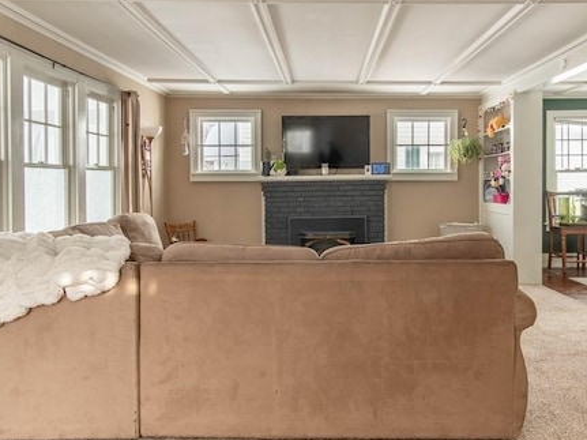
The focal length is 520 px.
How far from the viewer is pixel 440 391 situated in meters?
2.24

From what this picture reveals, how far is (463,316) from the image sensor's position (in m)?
2.22

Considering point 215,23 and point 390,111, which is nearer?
point 215,23

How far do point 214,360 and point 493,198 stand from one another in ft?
17.7

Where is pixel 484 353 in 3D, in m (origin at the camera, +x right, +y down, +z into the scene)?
(0.84, 0.59, 2.22)

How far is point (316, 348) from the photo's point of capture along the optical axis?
2274 mm

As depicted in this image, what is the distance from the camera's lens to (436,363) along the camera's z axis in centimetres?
223

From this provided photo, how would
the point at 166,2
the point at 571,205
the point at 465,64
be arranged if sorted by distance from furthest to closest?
the point at 571,205, the point at 465,64, the point at 166,2

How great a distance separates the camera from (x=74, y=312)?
7.68 feet

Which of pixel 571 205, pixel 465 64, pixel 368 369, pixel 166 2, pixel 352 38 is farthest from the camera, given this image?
pixel 571 205

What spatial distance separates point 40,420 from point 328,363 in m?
1.30

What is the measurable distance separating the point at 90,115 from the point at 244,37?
6.15 feet

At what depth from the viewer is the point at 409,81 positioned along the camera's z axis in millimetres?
6146

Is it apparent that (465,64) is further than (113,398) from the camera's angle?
Yes

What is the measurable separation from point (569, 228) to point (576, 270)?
0.61m

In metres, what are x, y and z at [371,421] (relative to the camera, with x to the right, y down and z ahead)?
(0.34, 0.89, 2.26)

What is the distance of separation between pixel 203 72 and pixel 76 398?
4.20 metres

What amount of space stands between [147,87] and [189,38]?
2.27m

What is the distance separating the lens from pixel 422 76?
19.5 ft

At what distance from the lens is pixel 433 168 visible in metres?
7.20

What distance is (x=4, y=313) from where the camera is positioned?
2330mm

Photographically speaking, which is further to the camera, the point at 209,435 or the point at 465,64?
the point at 465,64

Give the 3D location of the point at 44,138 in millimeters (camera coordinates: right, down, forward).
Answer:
(-2049, -675, 4432)
